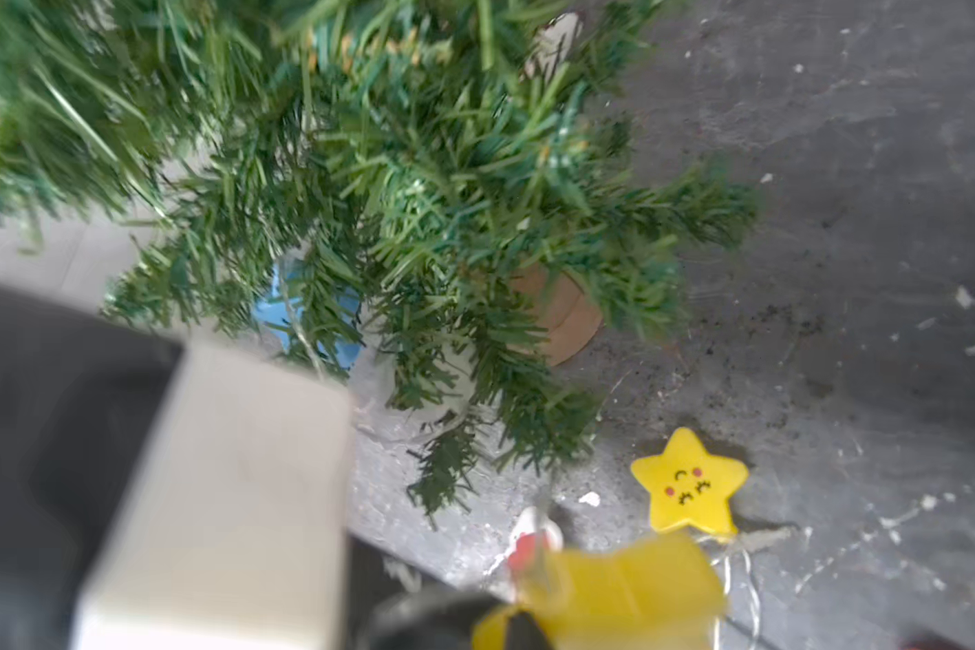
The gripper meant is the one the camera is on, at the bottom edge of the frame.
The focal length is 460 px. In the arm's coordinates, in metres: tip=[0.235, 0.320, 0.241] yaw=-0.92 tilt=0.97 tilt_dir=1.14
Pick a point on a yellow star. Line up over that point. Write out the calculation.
Yellow star: pixel (689, 479)
Spot straight below the gripper: (654, 580)
Offset right in the image ~ 0.028 m
Offset up in the image ~ 0.052 m
Image right, in the arm's axes = (cos(yaw), sin(yaw)) = (cos(-0.92), sin(-0.92)) = (0.606, -0.796)
Image up, in the arm's axes = (-sin(yaw), cos(yaw)) = (0.796, 0.606)
Move = offset right * image right + offset up * image up = 0.028 * (0.606, -0.796) + 0.052 * (0.796, 0.606) = (0.058, 0.009) m
Target = tip + move = (0.235, 0.320) + (0.058, 0.009) = (0.293, 0.329) m
Length of the move = sqrt(0.058**2 + 0.009**2) = 0.059 m
Lined up already (within 0.02 m)? 0.059 >= 0.02, so no
